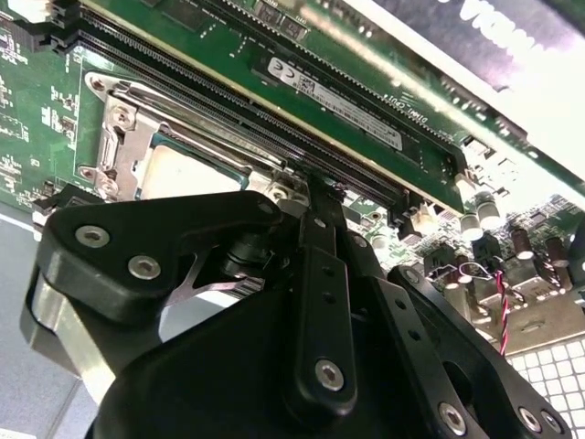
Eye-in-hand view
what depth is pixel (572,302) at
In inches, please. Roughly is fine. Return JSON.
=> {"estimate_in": 6}
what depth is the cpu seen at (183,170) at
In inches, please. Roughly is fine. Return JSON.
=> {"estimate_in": 6}
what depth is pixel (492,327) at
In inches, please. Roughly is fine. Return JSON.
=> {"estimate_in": 7}
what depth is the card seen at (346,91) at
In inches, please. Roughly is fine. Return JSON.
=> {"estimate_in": 5}
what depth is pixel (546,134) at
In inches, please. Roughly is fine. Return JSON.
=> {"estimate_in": 2}
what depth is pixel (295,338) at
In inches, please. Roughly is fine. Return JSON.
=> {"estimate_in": 3}
